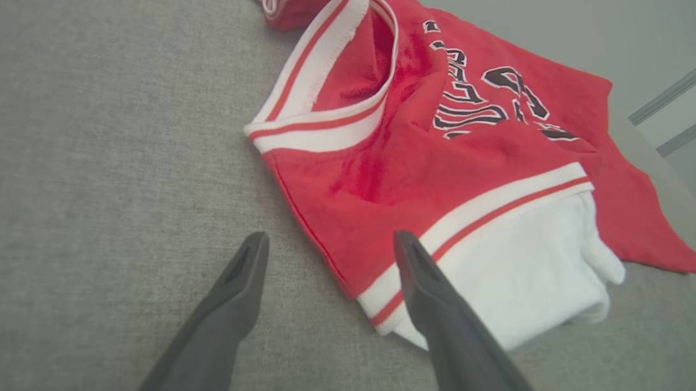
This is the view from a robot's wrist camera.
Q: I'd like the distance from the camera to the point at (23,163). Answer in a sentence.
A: Judging by eye, the point at (23,163) is 3.9 inches from the camera.
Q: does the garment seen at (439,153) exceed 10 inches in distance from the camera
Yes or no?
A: no
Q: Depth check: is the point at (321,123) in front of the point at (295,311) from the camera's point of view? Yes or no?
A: no
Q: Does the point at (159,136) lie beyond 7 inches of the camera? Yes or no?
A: no
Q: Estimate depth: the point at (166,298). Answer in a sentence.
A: From where the picture was taken, the point at (166,298) is about 3.8 inches away.
